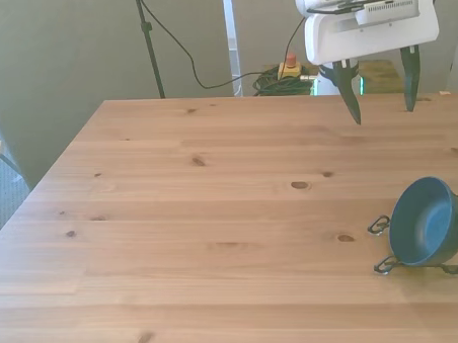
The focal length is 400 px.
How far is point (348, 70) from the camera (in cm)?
58.3
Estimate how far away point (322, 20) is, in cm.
55.4
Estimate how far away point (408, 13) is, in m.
0.582
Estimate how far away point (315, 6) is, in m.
0.549
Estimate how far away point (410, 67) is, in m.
0.600
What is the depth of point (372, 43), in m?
0.576
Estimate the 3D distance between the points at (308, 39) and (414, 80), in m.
0.175
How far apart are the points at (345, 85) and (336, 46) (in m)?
0.060
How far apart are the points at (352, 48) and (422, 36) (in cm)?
10.9
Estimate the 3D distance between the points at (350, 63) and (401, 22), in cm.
9.5
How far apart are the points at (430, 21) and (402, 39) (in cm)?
5.0
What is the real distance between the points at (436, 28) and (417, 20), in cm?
3.2
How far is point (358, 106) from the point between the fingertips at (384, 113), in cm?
5.0
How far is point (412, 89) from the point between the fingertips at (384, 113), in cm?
5.5
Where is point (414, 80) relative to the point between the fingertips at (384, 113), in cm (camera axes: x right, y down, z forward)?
4.3, -5.0, -1.1
